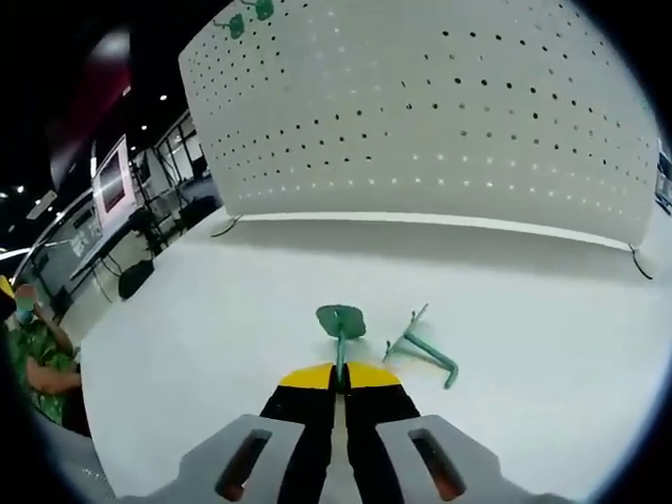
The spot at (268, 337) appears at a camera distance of 0.153 m.
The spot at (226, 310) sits 0.187 m from the camera.
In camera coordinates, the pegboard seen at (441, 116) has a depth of 0.158 m.
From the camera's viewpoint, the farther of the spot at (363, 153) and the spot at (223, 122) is the spot at (223, 122).
